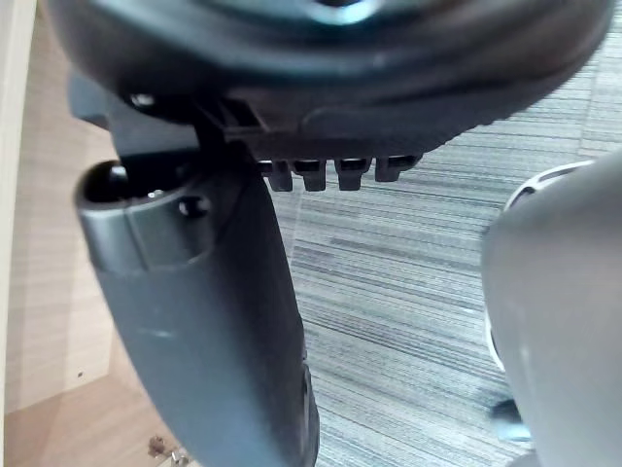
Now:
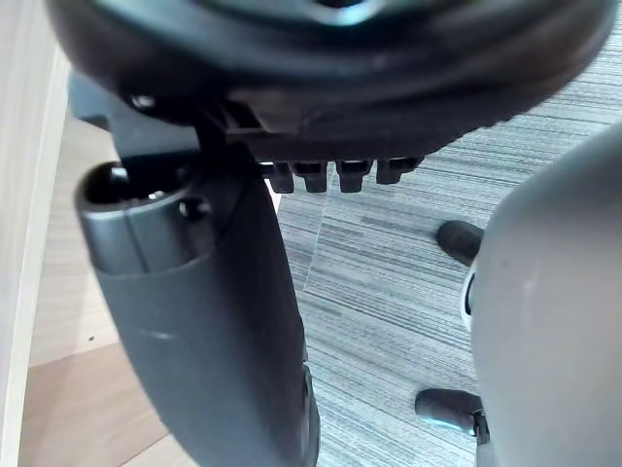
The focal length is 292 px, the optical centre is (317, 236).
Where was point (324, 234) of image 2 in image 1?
[296, 257]
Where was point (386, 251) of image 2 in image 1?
[356, 270]
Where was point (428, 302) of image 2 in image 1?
[399, 317]
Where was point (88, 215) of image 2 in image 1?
on the gripper
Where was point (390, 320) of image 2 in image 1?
[366, 338]
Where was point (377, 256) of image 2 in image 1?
[348, 275]
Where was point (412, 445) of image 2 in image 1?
[395, 458]
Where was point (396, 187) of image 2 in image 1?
[360, 207]
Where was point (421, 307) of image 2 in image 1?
[393, 323]
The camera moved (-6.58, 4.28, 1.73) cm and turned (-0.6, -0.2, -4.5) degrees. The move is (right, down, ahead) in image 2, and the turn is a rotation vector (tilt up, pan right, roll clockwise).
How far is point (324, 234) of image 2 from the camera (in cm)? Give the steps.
Match in image 1: (296, 257)
Lens distortion: small
Without the rotation = (296, 257) rotated by (0.6, 0.2, 4.5) degrees = (296, 252)
Disparity in x = 296 - 324 = -28 px
Pixels from centre = 296 - 317 = -21 px
Depth = (focal length · move right - pixels from centre · move ahead) / disparity = (292 · (-6.58) - (-21) · 1.73) / (-28) = (-1921.36 - (-36.33)) / (-28) = -1885.03 / (-28) = 67.3 cm
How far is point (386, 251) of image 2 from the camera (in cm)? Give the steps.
Match in image 1: (356, 270)
Lens distortion: small
Without the rotation = (356, 270) rotated by (0.6, 0.2, 4.5) degrees = (354, 270)
Disparity in x = 354 - 386 = -32 px
Pixels from centre = 354 - 317 = 37 px
Depth = (focal length · move right - pixels from centre · move ahead) / disparity = (292 · (-6.58) - 37 · 1.73) / (-32) = (-1921.36 - 64.01) / (-32) = -1985.37 / (-32) = 62.0 cm
